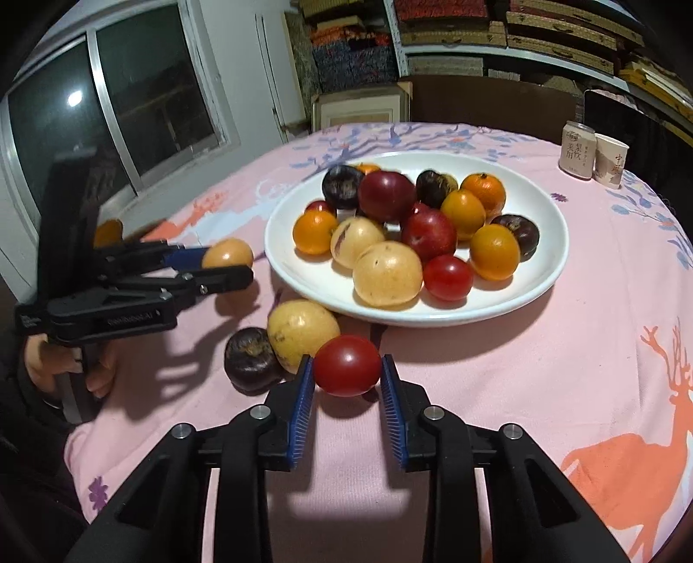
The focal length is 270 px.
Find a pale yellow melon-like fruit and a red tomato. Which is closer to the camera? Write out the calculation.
Pale yellow melon-like fruit: pixel (302, 329), depth ≈ 13.1 cm
Red tomato: pixel (347, 365), depth ≈ 11.0 cm
Depths: 11.0 < 13.1
Closer to the camera: red tomato
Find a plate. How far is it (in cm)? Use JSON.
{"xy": [550, 256], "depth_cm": 14.5}
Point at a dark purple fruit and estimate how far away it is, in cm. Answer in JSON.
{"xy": [251, 357], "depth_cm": 14.5}
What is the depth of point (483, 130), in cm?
45.6
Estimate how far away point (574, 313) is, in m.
0.138
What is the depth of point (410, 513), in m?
0.087
